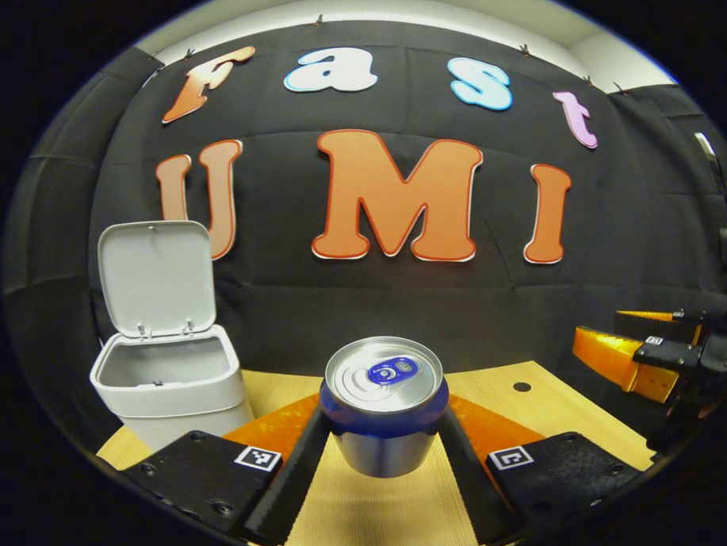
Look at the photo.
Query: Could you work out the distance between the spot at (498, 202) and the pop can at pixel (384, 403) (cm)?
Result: Approx. 62.2 cm.
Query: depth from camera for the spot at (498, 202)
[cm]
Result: Approx. 55.1 cm.
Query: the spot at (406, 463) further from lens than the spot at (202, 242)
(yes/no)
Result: No.
